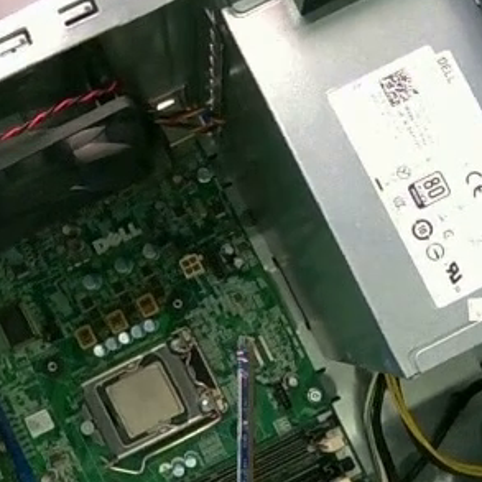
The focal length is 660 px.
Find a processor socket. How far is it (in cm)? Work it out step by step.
Location: (157, 398)
Edge pixels: (97, 427), (209, 371)
Size in the image = √((209 − 97)² + (427 − 371)²) = 125 px
Physical size ≈ 6.6 cm
Distance from the camera = focal length × physical size / size in the image = 660 × 6.6 / 125 = 34.8 cm
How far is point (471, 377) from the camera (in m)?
0.358
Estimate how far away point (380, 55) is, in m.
0.210
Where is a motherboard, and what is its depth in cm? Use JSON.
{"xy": [30, 402], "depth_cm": 34.8}
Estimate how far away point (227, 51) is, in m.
0.228
